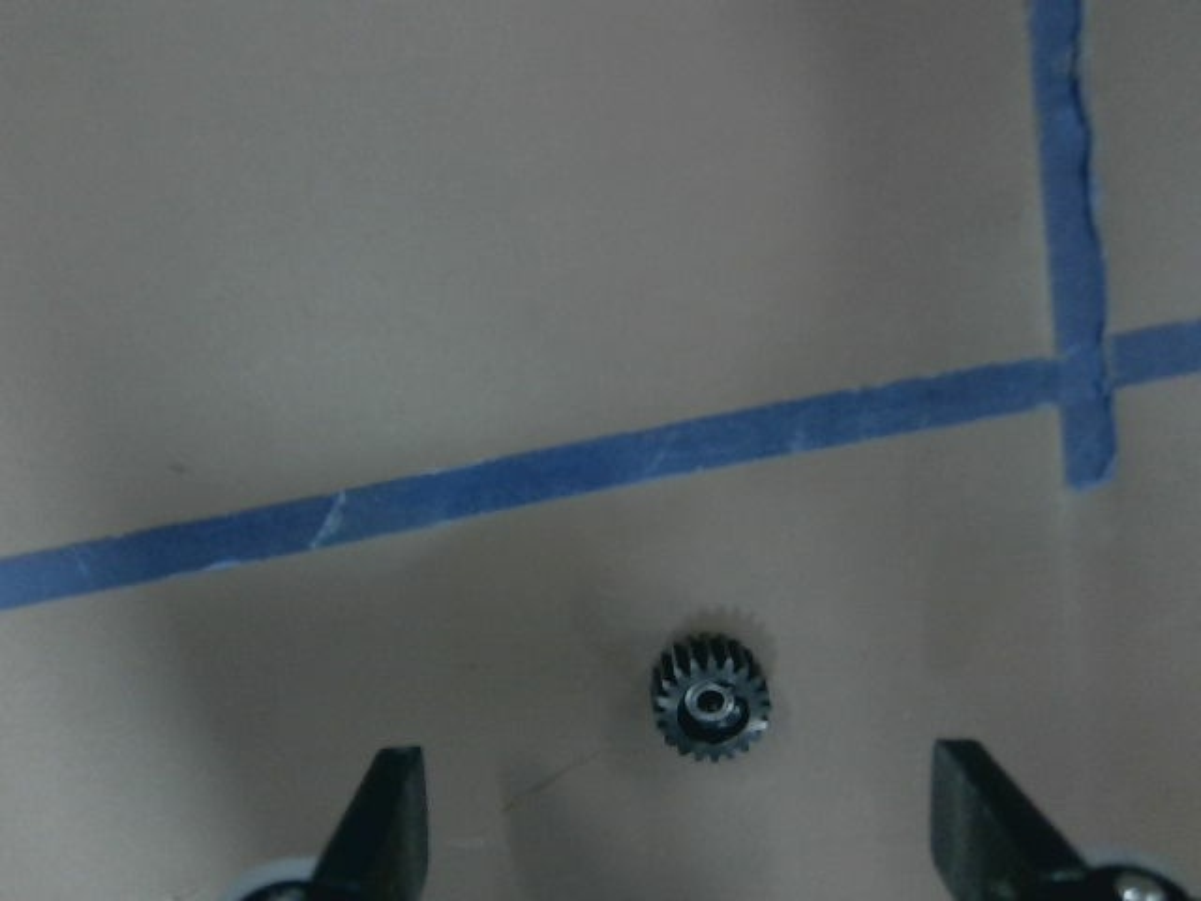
The true width of the small black toothed bearing gear is 2.3 cm.
The range from the camera to the small black toothed bearing gear is 16.8 cm.
